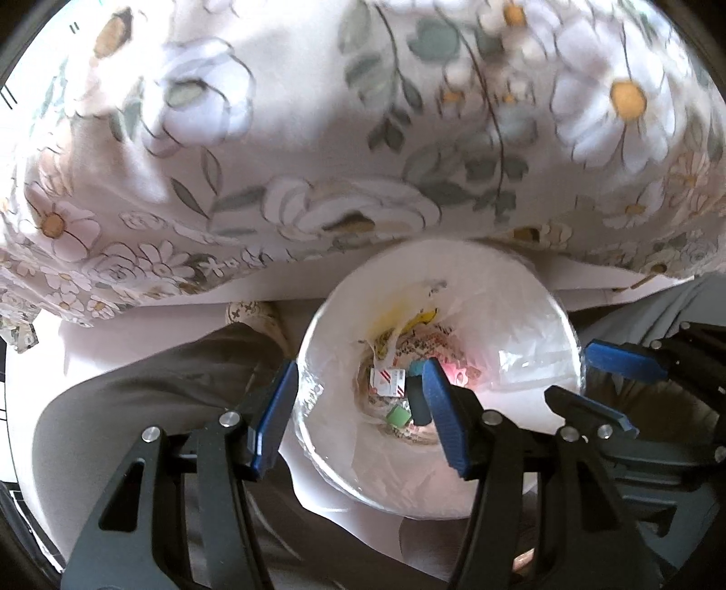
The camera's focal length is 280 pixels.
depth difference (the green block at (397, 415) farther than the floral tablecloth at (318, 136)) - 34.6 centimeters
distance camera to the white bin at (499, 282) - 25.3 centimeters
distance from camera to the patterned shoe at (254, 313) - 48.3 centimeters
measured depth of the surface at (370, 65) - 6.4 centimeters
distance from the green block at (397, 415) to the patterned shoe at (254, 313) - 30.9 centimeters
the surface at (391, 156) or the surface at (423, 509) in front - the surface at (391, 156)
